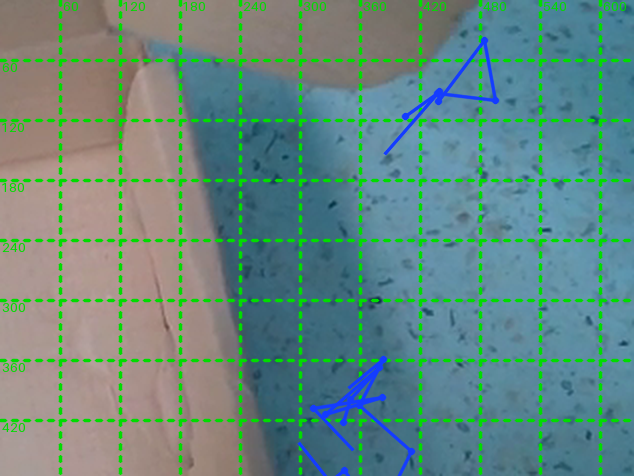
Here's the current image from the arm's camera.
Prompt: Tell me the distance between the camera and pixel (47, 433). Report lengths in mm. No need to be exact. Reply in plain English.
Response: Around 137 mm.

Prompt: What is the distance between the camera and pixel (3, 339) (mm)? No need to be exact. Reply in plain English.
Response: Pixel (3, 339) sits about 138 mm away.

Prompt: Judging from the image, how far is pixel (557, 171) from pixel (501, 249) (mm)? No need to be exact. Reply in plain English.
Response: They're about 20 mm apart.

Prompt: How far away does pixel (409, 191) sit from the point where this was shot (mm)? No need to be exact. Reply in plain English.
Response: I'd say 160 mm.

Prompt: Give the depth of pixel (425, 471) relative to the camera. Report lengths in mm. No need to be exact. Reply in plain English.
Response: It's roughly 152 mm from the lens.

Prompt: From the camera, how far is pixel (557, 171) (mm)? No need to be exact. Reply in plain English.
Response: 168 mm from the camera.

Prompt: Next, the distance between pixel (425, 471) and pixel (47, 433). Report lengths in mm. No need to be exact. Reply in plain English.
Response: roughly 72 mm

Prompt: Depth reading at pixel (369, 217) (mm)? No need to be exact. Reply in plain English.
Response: About 158 mm.

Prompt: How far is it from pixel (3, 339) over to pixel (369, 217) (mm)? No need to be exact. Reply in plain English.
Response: The distance is about 74 mm.

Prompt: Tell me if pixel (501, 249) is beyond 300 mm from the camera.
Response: No.

